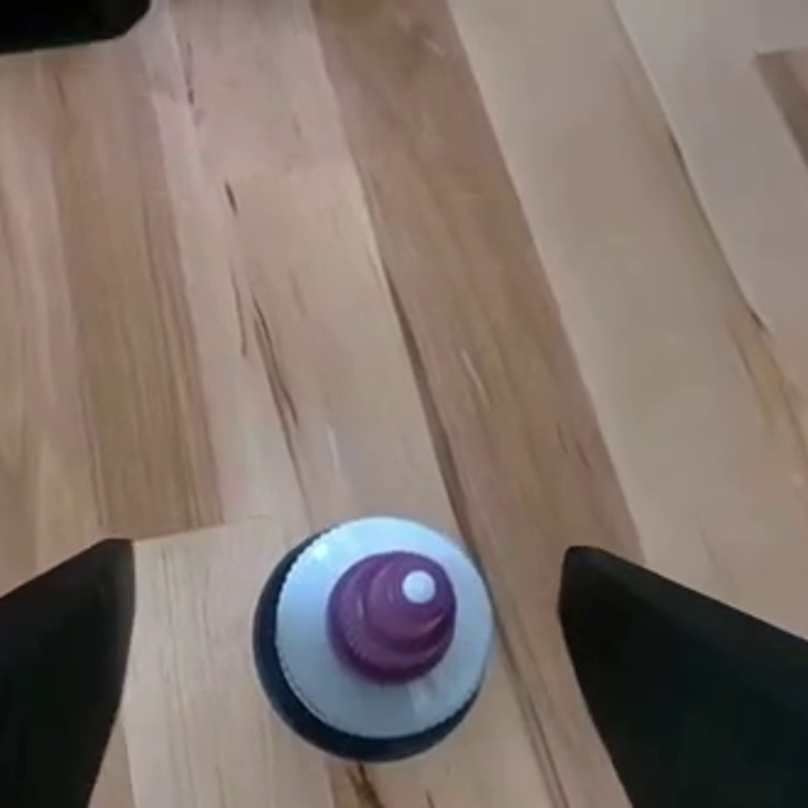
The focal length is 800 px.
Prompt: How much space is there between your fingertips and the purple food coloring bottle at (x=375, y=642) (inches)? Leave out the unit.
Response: 0.7

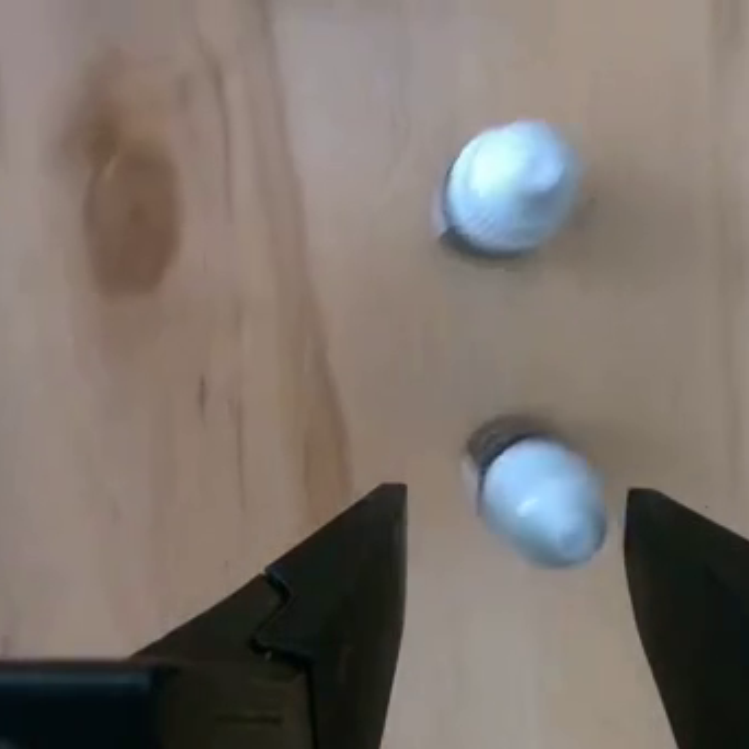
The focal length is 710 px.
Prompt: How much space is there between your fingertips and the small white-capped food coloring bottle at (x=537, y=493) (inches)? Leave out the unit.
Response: 0.3

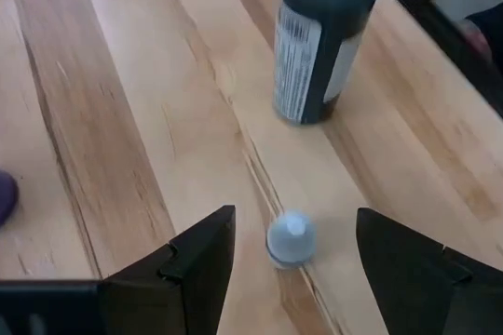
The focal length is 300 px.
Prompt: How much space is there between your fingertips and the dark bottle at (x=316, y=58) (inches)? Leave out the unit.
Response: 2.5

